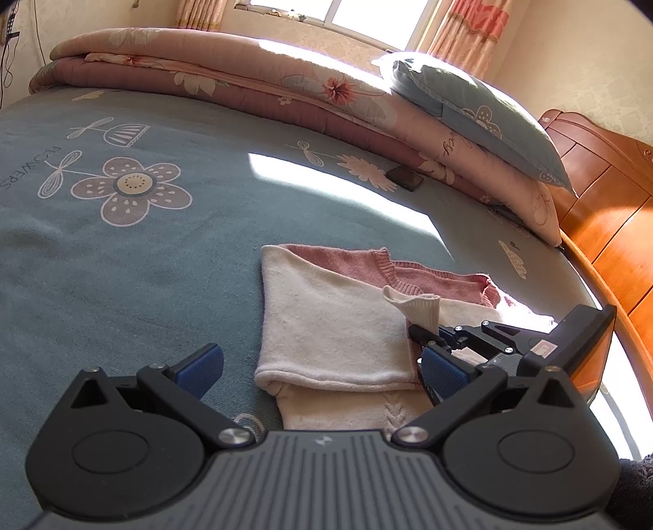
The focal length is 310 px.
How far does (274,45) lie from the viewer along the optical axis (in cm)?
63.8

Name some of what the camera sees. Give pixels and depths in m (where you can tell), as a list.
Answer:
- folded floral quilt (253,82): 0.661 m
- cuff (420,306): 0.278 m
- blue pillow (482,118): 0.663 m
- wooden headboard (603,195)

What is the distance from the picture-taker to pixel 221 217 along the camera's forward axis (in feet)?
1.141

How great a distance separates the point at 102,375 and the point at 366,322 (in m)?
0.250

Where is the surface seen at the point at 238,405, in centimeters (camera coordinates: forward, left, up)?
(19.8, 6.1, -9.2)

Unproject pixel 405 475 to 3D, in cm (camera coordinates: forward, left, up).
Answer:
(4.8, -1.6, -3.8)

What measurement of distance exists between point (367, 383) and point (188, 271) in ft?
0.628

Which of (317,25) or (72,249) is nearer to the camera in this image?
(72,249)

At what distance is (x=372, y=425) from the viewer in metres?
0.222

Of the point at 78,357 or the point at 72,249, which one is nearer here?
the point at 78,357

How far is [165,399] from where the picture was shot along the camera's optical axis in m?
0.071

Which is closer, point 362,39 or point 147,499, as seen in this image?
point 147,499

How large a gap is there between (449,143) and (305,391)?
75.9 cm

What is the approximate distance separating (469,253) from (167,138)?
0.592 meters

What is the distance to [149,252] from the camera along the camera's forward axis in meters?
0.268

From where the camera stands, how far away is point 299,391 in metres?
0.220

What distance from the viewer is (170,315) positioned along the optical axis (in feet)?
0.751

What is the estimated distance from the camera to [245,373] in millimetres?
219
